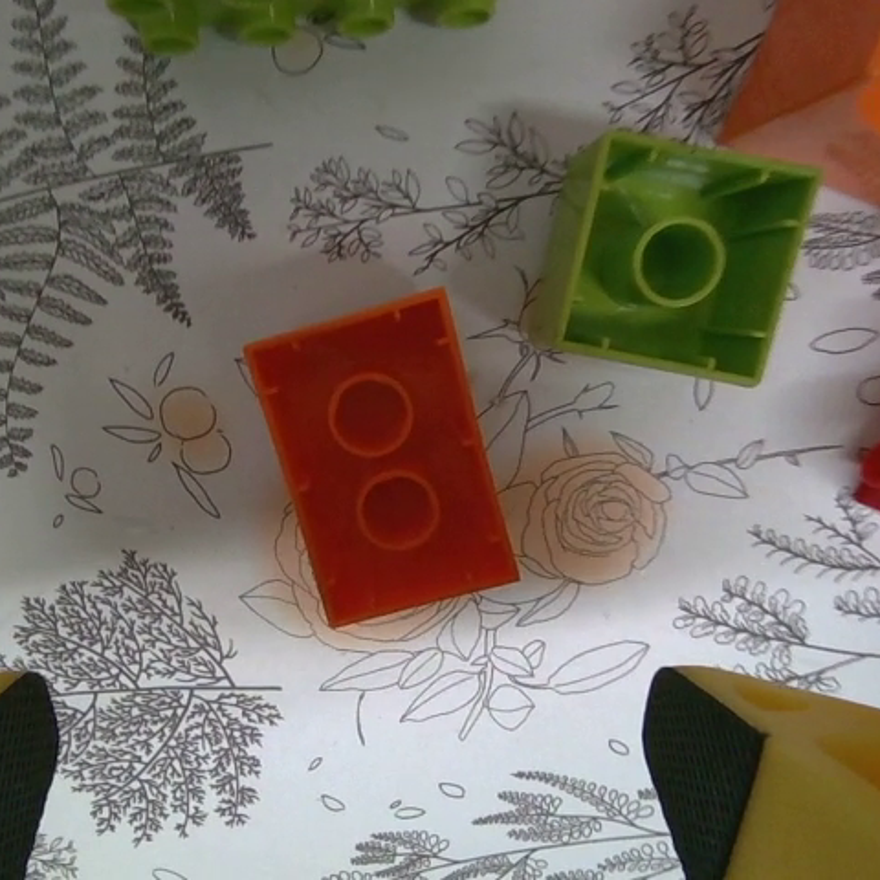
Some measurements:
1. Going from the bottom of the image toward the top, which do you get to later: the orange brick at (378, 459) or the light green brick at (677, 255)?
The light green brick
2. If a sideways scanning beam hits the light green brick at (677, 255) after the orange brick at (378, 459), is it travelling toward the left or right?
Right
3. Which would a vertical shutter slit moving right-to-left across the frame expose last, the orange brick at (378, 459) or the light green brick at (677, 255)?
The orange brick
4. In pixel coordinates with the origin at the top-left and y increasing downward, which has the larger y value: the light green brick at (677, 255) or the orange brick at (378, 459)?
The orange brick
